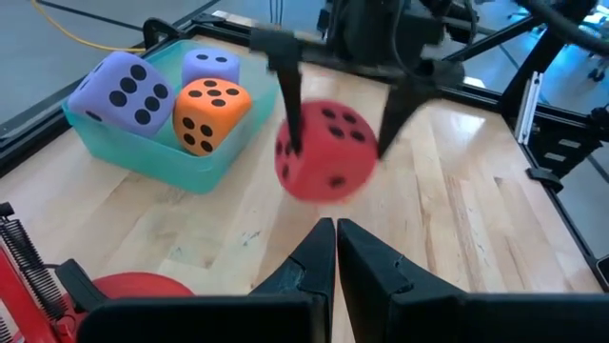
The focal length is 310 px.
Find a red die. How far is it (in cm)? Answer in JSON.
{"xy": [322, 174], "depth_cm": 27.9}
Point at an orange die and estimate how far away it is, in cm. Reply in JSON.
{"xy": [212, 101], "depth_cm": 36.7}
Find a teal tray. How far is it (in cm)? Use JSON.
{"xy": [153, 156], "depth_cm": 34.0}
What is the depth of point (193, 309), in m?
0.035
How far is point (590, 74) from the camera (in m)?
3.651
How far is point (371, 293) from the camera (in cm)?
7.0
